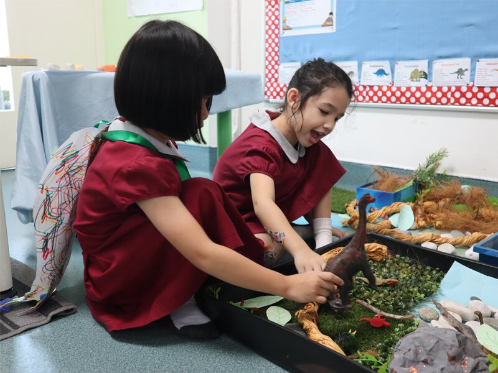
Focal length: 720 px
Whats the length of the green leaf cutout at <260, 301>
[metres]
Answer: 0.10
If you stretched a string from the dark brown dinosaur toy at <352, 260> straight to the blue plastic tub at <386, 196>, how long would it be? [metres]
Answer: 0.95
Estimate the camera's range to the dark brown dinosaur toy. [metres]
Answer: 1.42
